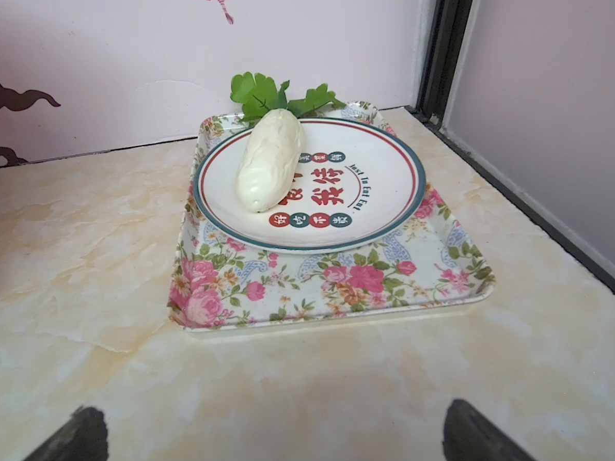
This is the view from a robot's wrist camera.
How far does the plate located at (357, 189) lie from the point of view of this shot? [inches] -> ~12.6 in
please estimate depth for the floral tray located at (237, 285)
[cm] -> ~25.5 cm
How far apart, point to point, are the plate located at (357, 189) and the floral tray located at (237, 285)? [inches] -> ~5.6 in
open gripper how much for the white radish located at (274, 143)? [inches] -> ~1.8 in
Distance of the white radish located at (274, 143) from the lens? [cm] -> ~30.0 cm
